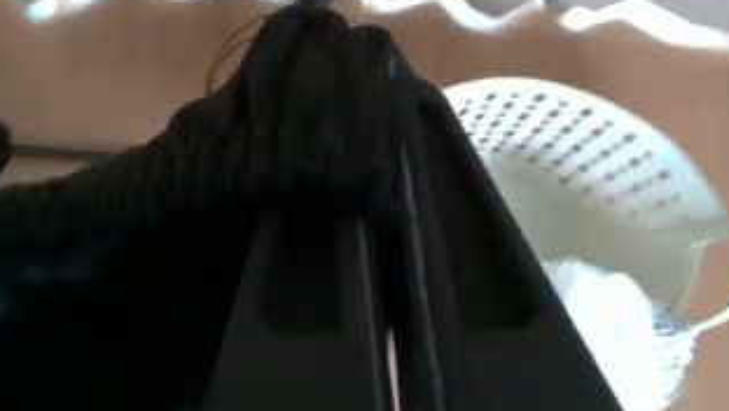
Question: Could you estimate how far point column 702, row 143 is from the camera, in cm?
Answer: 146.5 cm

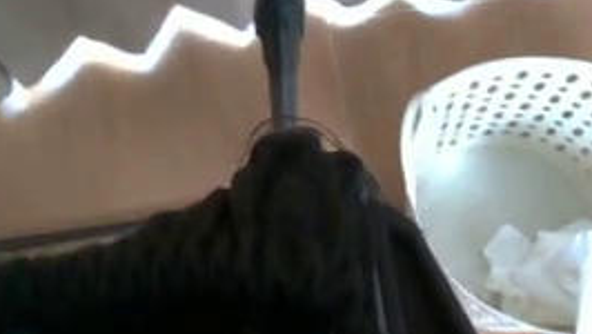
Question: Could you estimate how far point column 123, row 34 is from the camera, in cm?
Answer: 127.2 cm

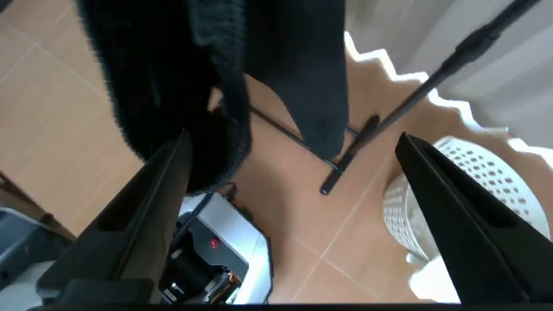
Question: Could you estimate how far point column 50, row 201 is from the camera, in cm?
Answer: 119.8 cm

